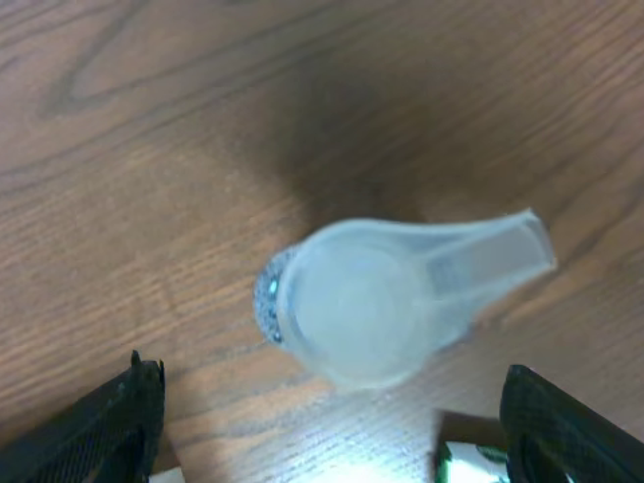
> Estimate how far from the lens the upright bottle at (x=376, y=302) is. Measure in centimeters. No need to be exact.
approx. 9 cm
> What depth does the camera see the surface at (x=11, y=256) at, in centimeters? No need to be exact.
approx. 28 cm
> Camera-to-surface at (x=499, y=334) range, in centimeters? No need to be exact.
approx. 24 cm
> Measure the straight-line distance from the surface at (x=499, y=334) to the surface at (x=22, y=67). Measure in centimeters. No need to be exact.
approx. 34 cm
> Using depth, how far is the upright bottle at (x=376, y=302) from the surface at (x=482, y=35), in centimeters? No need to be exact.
approx. 23 cm
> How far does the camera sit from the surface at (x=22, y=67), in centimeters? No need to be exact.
approx. 29 cm
